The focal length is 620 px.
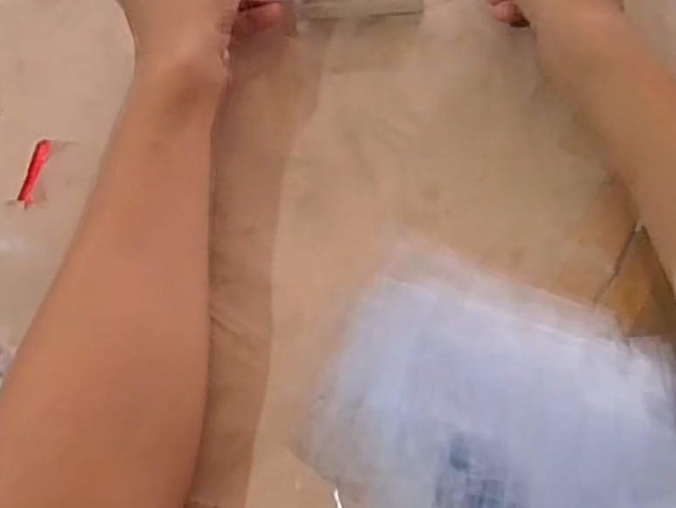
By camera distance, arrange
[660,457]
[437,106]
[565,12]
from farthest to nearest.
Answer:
[437,106] > [565,12] > [660,457]

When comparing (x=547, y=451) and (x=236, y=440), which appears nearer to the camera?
(x=547, y=451)

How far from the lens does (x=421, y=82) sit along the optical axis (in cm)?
37.6

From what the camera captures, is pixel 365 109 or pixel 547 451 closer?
pixel 547 451

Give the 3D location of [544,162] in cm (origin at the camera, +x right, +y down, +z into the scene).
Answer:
(12.0, -5.3, 34.5)

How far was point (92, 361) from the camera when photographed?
0.280 m

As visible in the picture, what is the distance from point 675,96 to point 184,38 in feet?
0.804

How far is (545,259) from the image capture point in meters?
0.324

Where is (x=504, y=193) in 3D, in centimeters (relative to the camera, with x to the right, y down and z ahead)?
(9.5, -3.5, 34.1)

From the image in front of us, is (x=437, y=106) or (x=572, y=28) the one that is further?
(x=437, y=106)

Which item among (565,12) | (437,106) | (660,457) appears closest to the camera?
(660,457)

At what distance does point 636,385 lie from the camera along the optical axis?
0.945 ft

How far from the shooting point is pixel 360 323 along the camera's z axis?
318 millimetres

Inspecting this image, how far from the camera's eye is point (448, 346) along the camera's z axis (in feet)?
1.011

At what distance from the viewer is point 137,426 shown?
279 mm

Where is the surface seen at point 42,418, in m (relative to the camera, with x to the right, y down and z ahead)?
(-0.118, 0.065, 0.267)

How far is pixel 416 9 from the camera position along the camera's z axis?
0.389 m

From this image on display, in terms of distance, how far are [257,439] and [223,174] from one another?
0.147 metres

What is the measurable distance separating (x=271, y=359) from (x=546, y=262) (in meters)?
0.152

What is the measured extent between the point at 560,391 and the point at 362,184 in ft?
0.497

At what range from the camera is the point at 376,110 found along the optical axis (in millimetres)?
370

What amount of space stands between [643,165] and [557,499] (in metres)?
0.158

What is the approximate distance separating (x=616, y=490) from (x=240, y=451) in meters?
0.173
